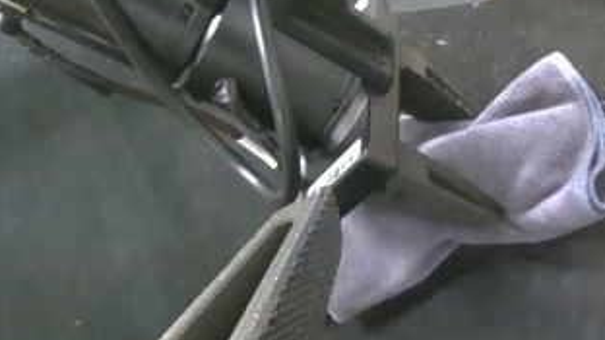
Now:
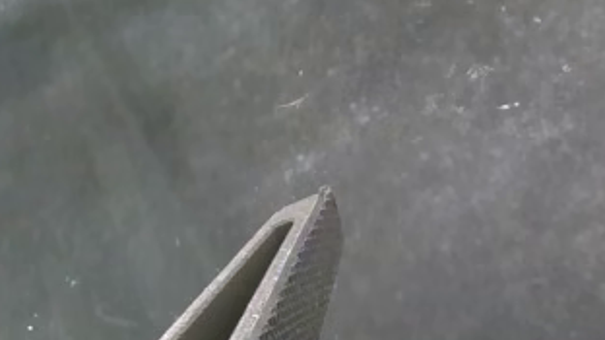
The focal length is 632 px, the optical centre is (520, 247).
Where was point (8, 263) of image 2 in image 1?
[13, 304]
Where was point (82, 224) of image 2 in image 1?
[87, 266]
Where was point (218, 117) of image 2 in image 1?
[221, 164]
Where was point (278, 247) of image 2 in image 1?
on the gripper
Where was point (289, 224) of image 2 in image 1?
on the gripper
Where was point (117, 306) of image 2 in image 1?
out of view
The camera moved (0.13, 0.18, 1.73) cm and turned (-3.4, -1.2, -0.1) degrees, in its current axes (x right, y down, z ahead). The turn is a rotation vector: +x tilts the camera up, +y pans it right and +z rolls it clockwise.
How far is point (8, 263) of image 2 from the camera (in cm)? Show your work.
Match in image 1: (13, 304)
Lens distortion: too large to triangulate
Depth by eye ≈ 33.7 cm
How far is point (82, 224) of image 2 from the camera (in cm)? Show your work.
Match in image 1: (87, 266)
Lens distortion: too large to triangulate
Depth by eye ≈ 33.9 cm
